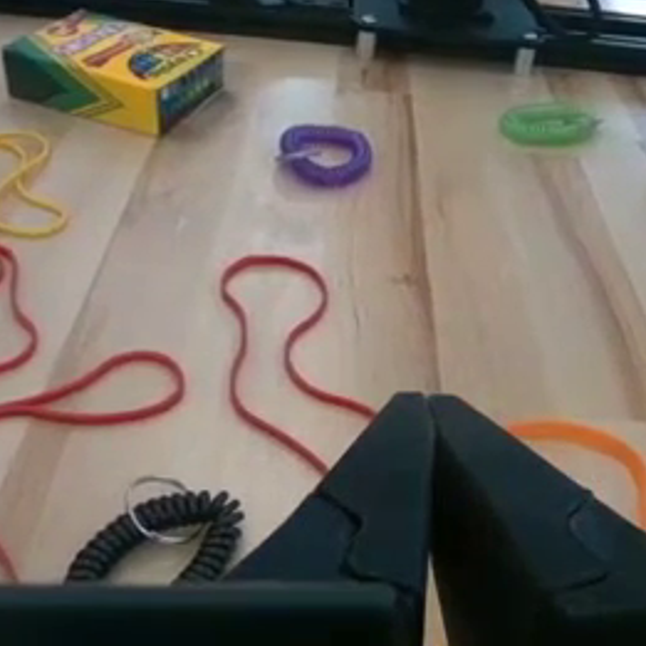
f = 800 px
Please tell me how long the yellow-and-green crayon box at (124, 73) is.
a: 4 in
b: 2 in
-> a
